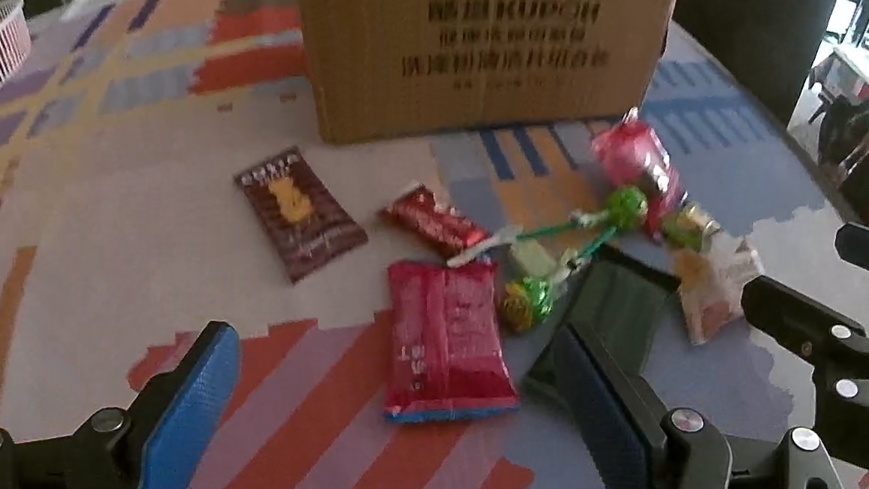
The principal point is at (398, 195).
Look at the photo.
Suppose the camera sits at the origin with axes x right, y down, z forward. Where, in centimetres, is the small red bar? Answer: (1.9, 0.9, 23.3)
